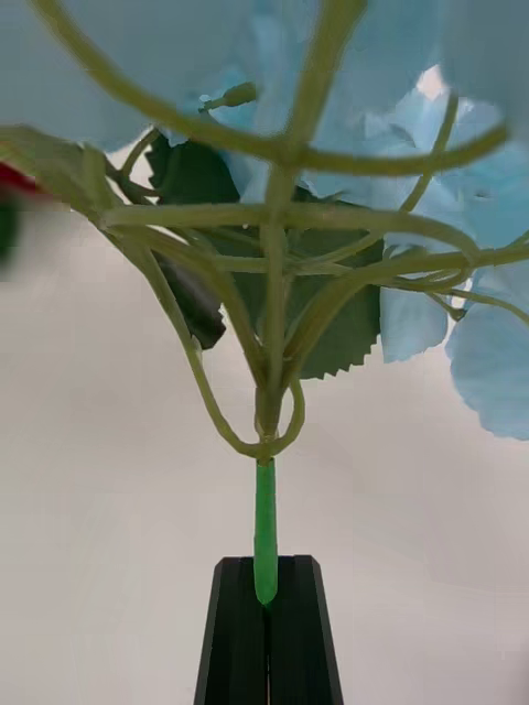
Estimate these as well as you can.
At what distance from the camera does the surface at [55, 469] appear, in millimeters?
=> Looks like 288 mm.
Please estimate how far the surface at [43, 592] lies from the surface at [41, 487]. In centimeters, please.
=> Around 7.0 cm, point to point.
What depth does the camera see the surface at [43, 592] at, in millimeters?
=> About 286 mm from the camera.
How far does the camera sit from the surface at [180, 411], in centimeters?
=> Estimated at 28.0 cm.
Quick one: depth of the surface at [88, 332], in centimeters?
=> That's 28.9 cm.
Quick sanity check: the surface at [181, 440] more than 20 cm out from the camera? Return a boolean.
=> true
